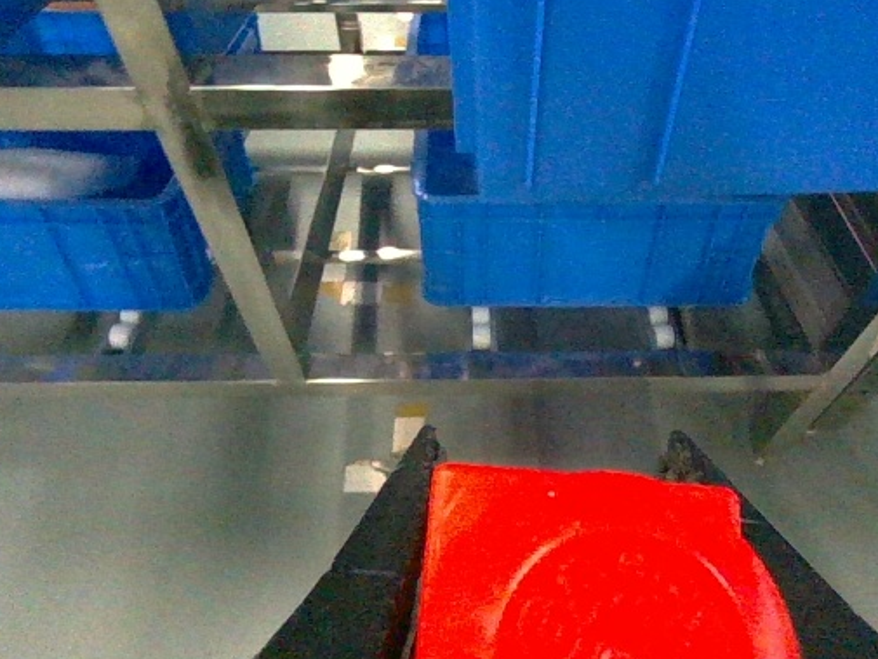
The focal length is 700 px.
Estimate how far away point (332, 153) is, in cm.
111.7
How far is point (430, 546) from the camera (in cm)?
6.8
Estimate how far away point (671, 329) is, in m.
0.870
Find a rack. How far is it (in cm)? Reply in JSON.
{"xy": [360, 308], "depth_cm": 120.2}
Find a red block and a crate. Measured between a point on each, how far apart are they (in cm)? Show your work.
Red block: pixel (604, 583), depth ≈ 6.4 cm
Crate: pixel (496, 252), depth ≈ 81.9 cm
Difference in the image plane ≈ 7.3 cm
Depth difference = 81.9 - 6.4 = 75.5 cm
Total distance = √(difference in the image plane² + depth difference²) = √(7.3² + 75.5²) = 75.9 cm
